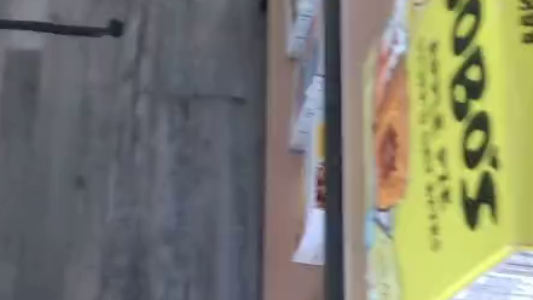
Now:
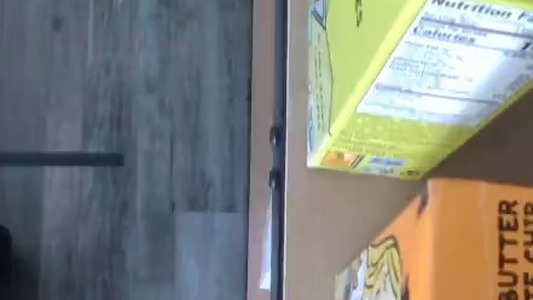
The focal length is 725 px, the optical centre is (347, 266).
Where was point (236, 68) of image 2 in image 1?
[247, 219]
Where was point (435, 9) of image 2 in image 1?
[518, 258]
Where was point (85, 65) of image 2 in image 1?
[104, 221]
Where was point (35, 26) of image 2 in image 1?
[58, 185]
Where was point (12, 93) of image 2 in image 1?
[33, 249]
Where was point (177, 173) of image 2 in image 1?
out of view
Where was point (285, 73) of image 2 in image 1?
[343, 265]
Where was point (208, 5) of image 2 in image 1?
[221, 163]
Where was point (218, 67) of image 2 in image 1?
[230, 219]
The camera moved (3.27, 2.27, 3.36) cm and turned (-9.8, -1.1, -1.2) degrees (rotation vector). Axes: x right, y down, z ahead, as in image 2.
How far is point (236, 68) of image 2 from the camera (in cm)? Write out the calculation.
Match in image 1: (247, 219)
Lens distortion: small
With the camera's turn undone = (247, 219) rotated by (9.8, 1.1, 1.2) degrees = (261, 90)
Parallax in x = 261 - 236 = 25 px
Pixels from centre = 261 - 347 = -86 px
Depth = (focal length · move right - pixels from centre · move ahead) / parallax = (725 · 3.27 - (-86) · 3.36) / 25 = (2370.75 - (-288.96)) / 25 = 2659.71 / 25 = 106.4 cm
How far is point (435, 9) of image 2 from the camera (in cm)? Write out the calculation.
Match in image 1: (518, 258)
Lens distortion: small
With the camera's turn undone = (518, 258) rotated by (9.8, 1.1, 1.2) degrees = (537, 136)
Parallax in y = 136 - 9 = 127 px
Pixels from centre = 136 - 266 = -130 px
Depth = (focal length · move down - pixels from centre · move ahead) / parallax = (725 · 2.27 - (-130) · 3.36) / 127 = (1645.75 - (-436.8)) / 127 = 2082.55 / 127 = 16.4 cm
